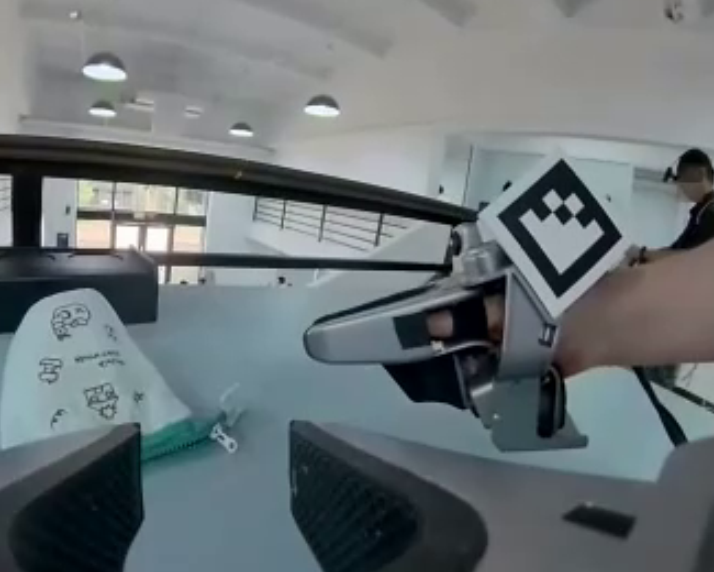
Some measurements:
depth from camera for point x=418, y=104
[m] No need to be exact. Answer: 5.09 metres
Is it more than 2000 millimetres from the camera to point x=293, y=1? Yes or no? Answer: Yes
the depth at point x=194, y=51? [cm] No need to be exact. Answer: 415 centimetres
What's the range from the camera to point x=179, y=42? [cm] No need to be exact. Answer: 380 centimetres
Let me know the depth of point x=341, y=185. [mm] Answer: 884 millimetres
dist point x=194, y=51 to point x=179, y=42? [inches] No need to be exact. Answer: 14 inches
